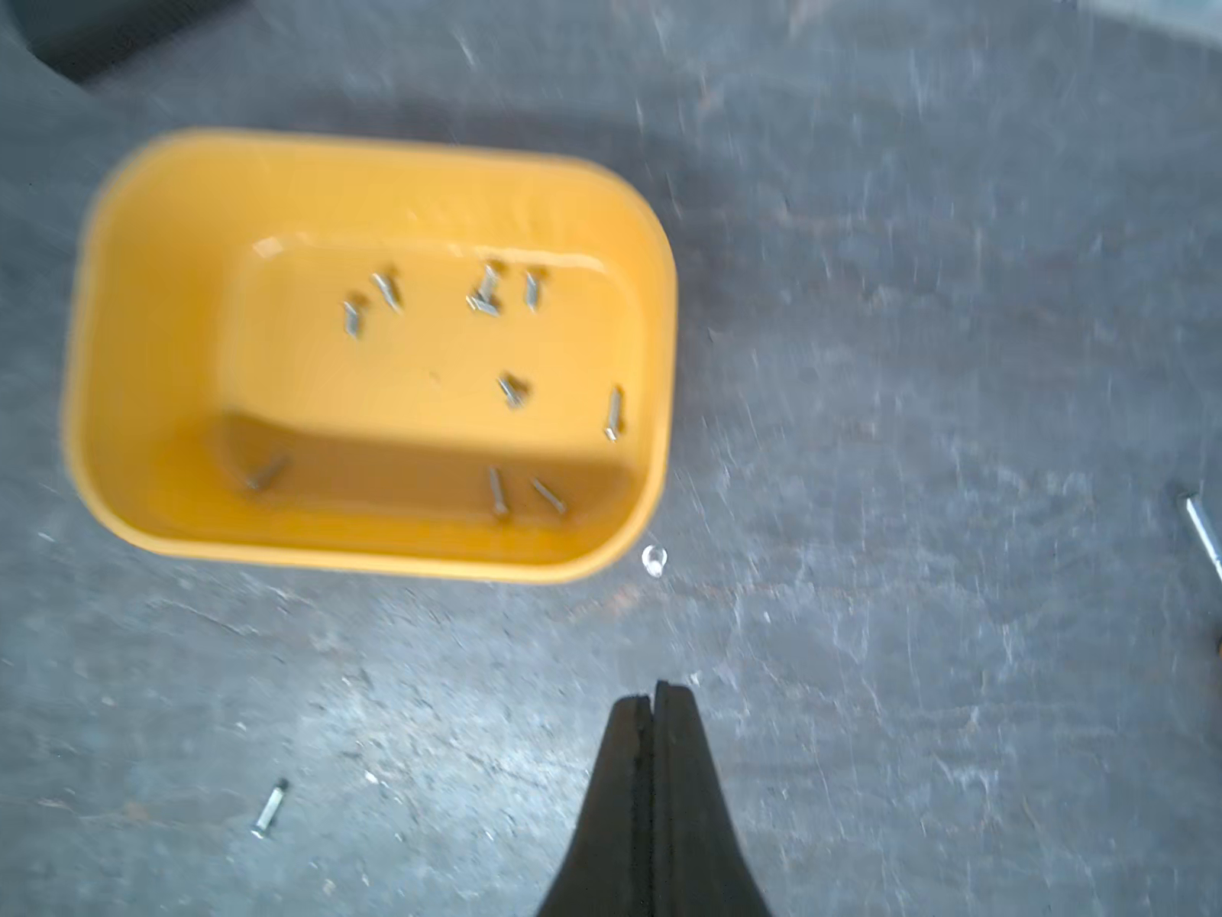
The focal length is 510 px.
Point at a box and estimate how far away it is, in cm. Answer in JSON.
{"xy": [149, 334], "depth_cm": 23.2}
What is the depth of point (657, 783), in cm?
7.4
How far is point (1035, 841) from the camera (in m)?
0.274
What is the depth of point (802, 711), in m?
0.274
